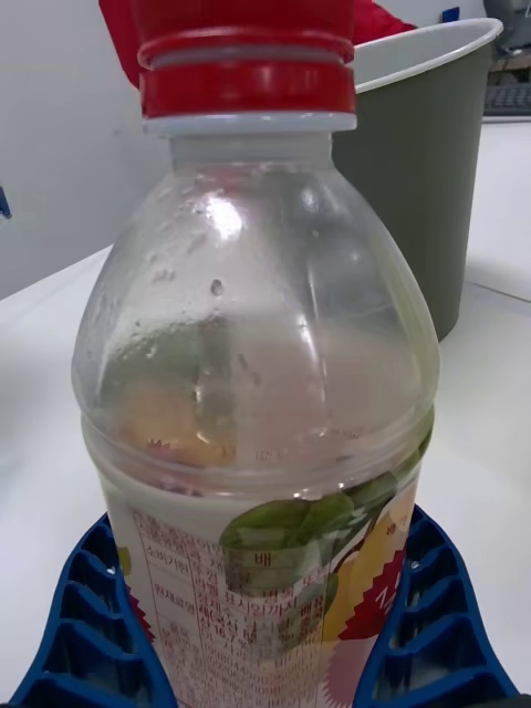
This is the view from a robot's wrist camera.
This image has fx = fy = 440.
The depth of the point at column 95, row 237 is 138.1 centimeters.
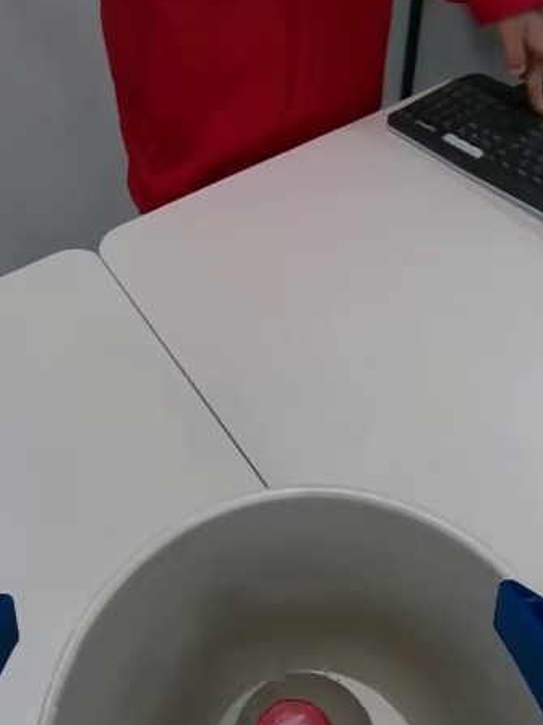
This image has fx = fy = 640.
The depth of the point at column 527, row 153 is 79.8 centimeters.
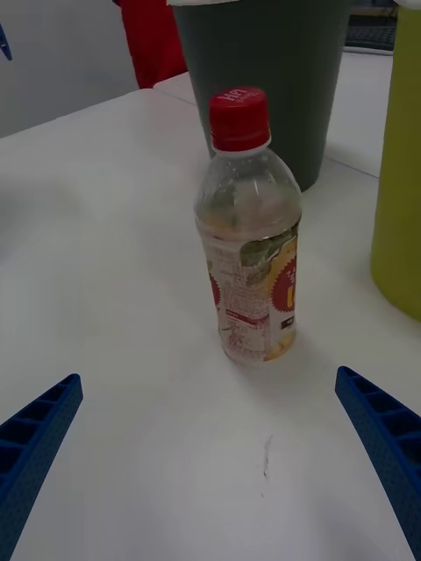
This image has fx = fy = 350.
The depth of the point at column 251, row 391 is 28.7 centimeters.
